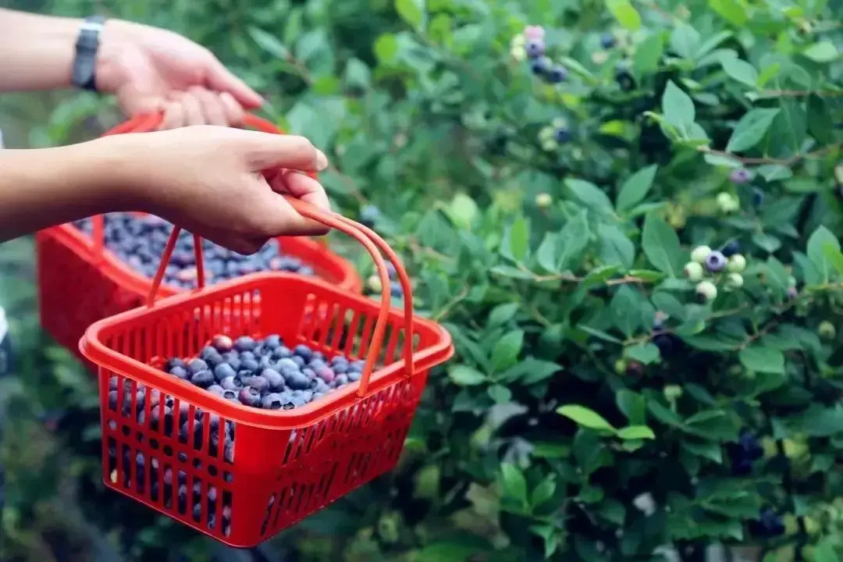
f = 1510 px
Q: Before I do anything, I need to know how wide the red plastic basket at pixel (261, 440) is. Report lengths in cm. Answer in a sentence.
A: Side to side, the width of the red plastic basket at pixel (261, 440) is about 20.1 cm.
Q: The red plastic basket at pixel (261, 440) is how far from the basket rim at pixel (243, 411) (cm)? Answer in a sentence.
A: Going straight from the basket rim at pixel (243, 411) to the red plastic basket at pixel (261, 440) covers 1.8 cm.
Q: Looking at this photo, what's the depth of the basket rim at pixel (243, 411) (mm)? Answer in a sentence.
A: The distance between the lens and the basket rim at pixel (243, 411) is 766 mm.
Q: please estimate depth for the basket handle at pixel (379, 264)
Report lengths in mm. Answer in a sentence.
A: The basket handle at pixel (379, 264) is at a depth of 790 mm.
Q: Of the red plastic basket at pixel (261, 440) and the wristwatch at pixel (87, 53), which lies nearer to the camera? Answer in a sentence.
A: Between the red plastic basket at pixel (261, 440) and the wristwatch at pixel (87, 53), the one more in the foreground is the red plastic basket.
